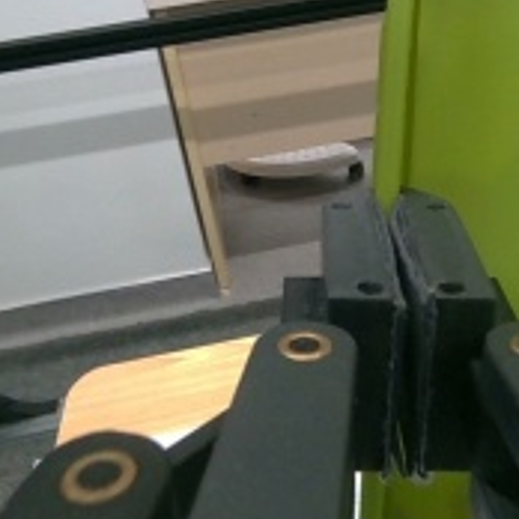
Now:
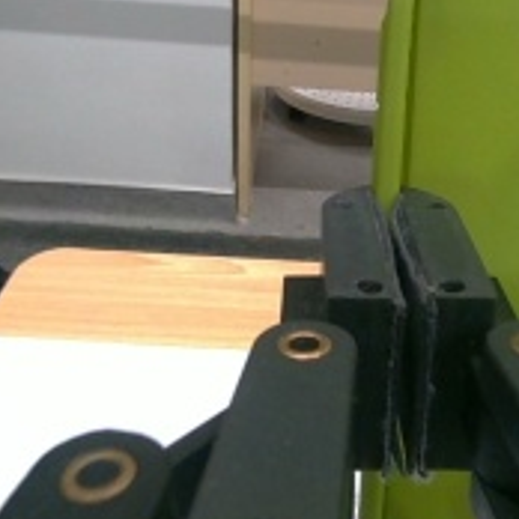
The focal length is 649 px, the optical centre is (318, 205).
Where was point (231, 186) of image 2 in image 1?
[207, 264]
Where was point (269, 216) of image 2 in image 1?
[249, 282]
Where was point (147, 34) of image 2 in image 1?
[97, 146]
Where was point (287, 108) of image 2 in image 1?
[241, 177]
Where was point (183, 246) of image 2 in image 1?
[176, 331]
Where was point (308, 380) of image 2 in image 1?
on the gripper
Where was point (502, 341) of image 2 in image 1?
on the gripper
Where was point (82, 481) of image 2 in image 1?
on the gripper
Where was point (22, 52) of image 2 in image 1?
out of view
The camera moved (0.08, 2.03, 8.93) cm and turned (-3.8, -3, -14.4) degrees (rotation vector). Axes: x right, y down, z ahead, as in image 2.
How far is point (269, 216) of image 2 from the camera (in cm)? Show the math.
Same point in image 1: (249, 282)
Lens distortion: small
Without the rotation = (249, 282) rotated by (3.8, 3, 14.4) degrees = (272, 224)
Shift in y = 224 − 216 = 8 px, too small to triangulate
Estimated depth ≈ 152.0 cm
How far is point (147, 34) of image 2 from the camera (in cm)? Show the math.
Same point in image 1: (97, 146)
Lens distortion: small
Without the rotation = (97, 146) rotated by (3.8, 3, 14.4) degrees = (159, 55)
Shift in y = 55 − 34 = 21 px
Pixels from centre = 55 − 205 = -150 px
Depth = (focal length × move down − pixels from centre × move ahead) / shift = (649 × 2.03 − (-150) × 8.93) / 21 = (1317.47 − (-1339.5)) / 21 = 2656.97 / 21 = 126.5 cm
